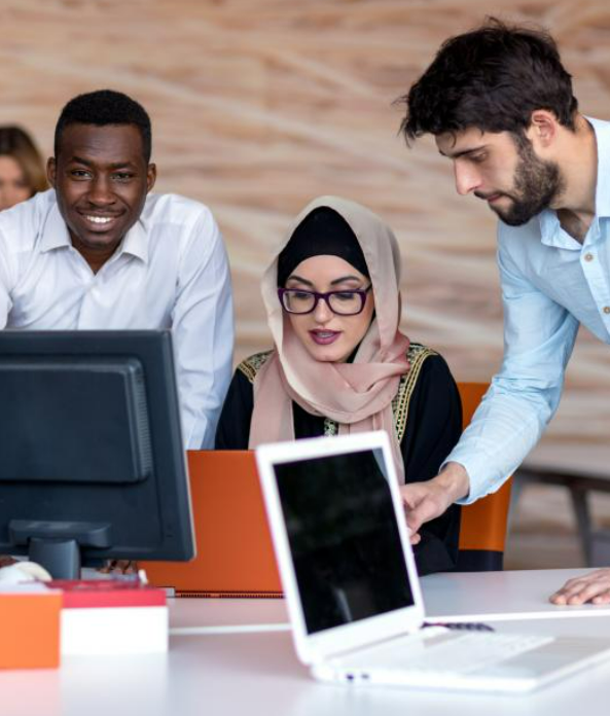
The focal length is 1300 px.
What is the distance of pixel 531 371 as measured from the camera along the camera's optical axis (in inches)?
98.2

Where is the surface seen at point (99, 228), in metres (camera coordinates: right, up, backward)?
(-0.44, 0.28, -2.79)

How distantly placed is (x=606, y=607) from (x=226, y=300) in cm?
131

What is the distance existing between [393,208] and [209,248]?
252cm

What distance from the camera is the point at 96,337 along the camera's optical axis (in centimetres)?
177

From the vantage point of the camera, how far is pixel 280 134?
5391 millimetres

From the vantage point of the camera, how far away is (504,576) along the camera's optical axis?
7.42 feet

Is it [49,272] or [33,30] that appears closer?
[49,272]

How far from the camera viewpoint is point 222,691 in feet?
4.93

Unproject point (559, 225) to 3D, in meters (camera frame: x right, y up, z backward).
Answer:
(0.47, 0.24, -2.41)

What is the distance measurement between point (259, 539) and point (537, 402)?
739 mm

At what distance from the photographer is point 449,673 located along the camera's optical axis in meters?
1.47

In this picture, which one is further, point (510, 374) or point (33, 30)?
point (33, 30)

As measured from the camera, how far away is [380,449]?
173 cm

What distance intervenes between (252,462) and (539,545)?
11.7 ft

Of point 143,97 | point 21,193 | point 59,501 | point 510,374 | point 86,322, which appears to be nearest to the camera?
point 59,501

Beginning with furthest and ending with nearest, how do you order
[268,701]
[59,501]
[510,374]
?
[510,374] > [59,501] > [268,701]

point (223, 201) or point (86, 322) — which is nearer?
point (86, 322)

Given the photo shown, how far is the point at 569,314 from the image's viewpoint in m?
2.54

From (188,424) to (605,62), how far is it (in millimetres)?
3246

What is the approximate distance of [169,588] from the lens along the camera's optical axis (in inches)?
81.3

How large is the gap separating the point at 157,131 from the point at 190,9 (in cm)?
52

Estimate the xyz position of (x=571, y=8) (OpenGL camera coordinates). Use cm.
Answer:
(110, 144, -538)
